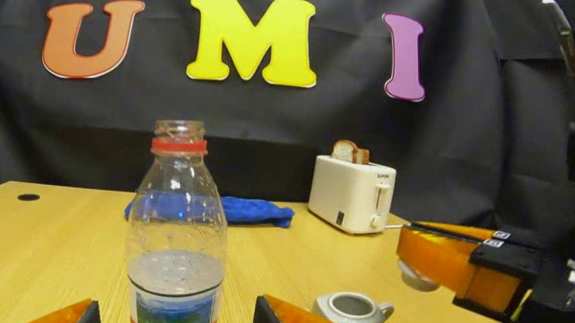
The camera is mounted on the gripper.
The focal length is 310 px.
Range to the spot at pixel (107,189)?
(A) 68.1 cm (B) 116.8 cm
(A) 68.1 cm
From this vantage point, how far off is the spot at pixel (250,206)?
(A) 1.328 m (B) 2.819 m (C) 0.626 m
(C) 0.626 m
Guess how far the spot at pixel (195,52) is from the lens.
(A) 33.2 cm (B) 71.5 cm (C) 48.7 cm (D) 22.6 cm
(B) 71.5 cm
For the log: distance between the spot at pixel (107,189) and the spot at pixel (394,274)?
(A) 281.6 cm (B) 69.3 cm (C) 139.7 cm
(B) 69.3 cm
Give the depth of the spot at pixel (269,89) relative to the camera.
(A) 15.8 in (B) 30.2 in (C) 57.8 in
(B) 30.2 in
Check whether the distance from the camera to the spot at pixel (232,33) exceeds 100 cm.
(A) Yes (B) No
(B) No
